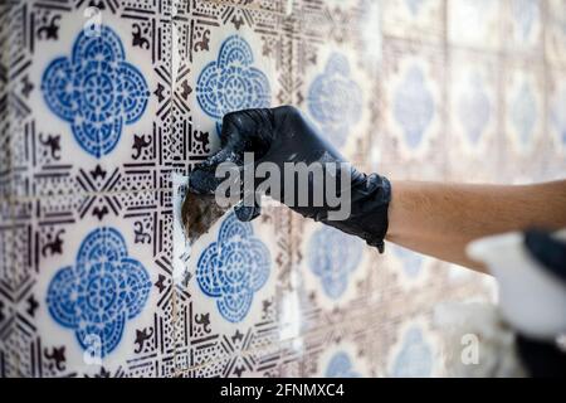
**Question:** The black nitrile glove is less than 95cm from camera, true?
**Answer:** yes

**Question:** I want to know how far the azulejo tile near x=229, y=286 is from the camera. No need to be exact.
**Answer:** roughly 69cm

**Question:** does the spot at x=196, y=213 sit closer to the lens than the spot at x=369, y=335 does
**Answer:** yes

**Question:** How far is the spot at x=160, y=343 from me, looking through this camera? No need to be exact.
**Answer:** roughly 65cm

